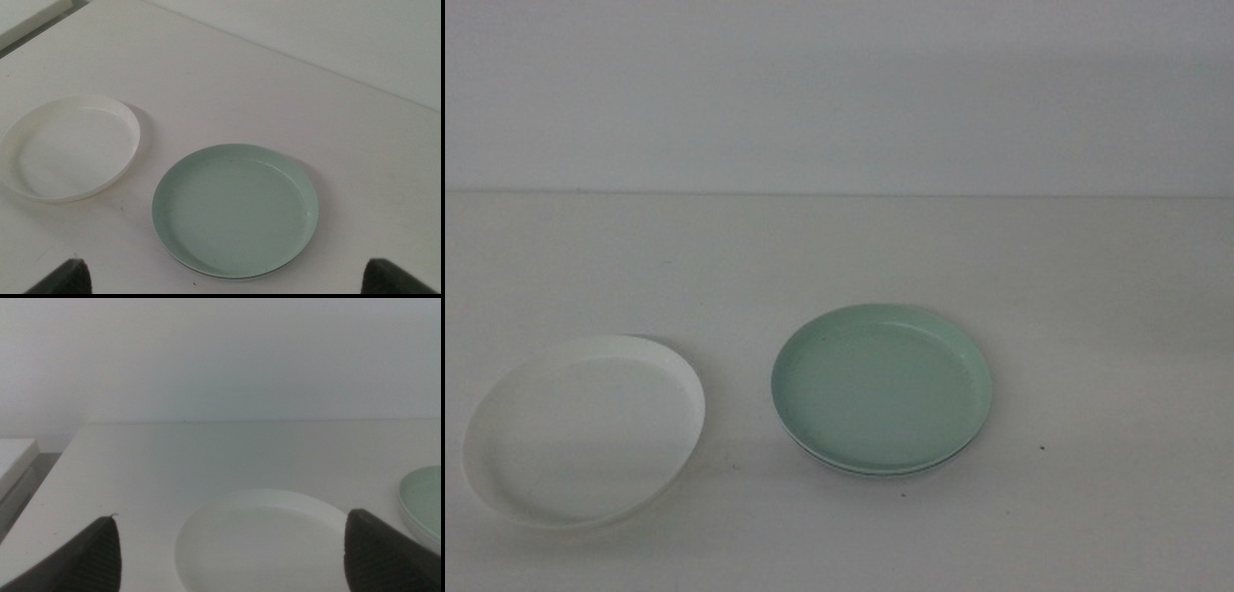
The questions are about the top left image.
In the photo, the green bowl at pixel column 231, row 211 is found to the right of the gripper.
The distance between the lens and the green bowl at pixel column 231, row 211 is 515 millimeters.
